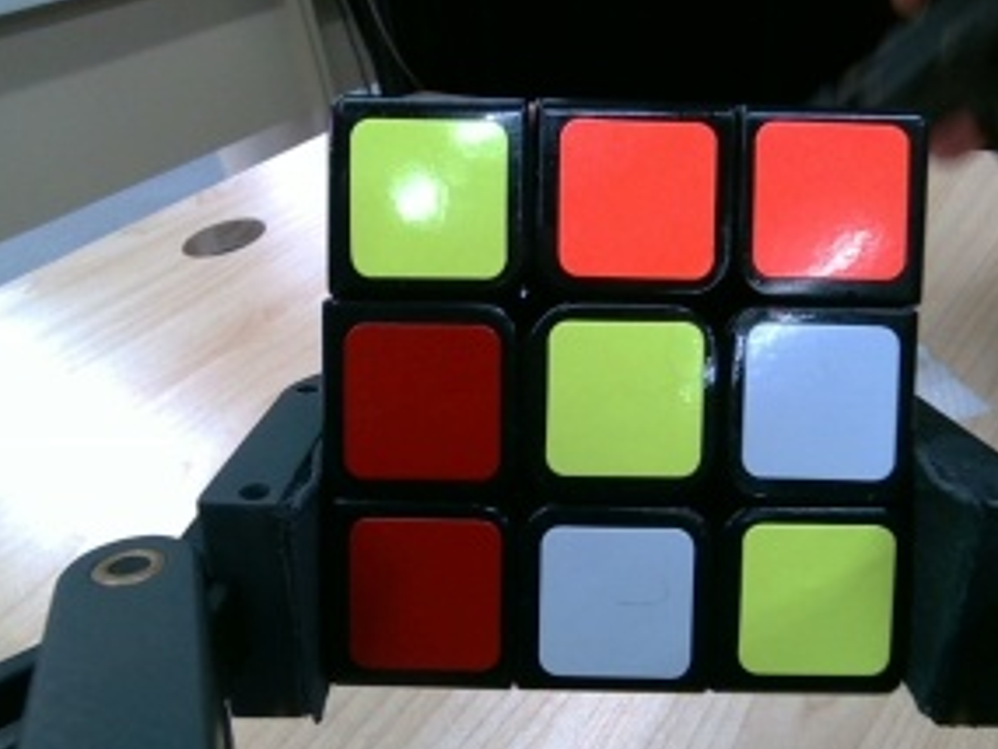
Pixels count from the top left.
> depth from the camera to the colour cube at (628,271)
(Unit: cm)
7.9 cm
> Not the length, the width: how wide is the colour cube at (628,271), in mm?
61 mm
